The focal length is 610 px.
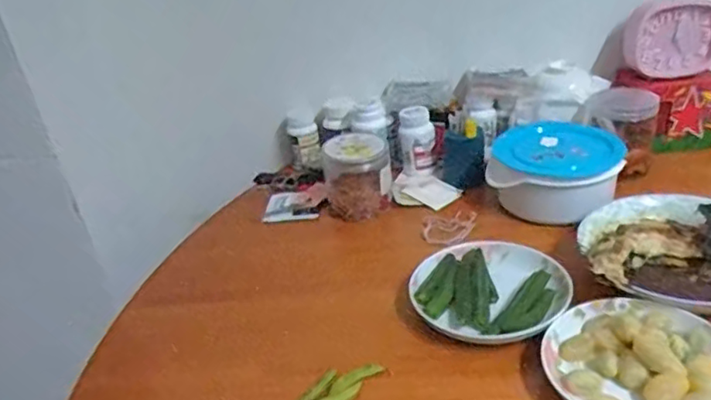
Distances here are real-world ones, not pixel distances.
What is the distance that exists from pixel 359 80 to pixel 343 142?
28.4cm

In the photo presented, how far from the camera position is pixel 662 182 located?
33.14 inches

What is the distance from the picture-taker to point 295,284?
2.297ft

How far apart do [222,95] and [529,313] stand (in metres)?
0.574

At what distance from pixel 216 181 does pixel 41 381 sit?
47.4 cm

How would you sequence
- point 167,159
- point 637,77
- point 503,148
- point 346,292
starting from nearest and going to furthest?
point 346,292 → point 503,148 → point 637,77 → point 167,159

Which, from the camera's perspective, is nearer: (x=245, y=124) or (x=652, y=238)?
(x=652, y=238)

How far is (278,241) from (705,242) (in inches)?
19.36

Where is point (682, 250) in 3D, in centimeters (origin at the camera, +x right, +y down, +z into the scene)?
(33.6, 5.2, 60.6)

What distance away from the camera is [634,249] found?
2.029 feet

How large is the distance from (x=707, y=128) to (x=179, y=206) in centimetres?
80.9

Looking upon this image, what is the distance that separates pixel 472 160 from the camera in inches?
33.82

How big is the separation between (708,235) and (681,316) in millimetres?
122

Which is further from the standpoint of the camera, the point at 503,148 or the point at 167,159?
the point at 167,159

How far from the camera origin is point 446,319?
0.574 meters

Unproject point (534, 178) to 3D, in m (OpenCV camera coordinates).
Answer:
(0.217, -0.026, 0.726)

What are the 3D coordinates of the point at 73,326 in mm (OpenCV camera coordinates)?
(-474, 213, 1039)

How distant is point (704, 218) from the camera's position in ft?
2.024

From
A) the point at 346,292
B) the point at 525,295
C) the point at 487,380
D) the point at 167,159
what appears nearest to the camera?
the point at 487,380

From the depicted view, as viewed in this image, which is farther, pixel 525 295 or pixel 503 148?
pixel 503 148

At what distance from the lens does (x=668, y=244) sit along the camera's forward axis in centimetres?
61.2

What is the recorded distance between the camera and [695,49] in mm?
841

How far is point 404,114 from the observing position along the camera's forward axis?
2.864 feet
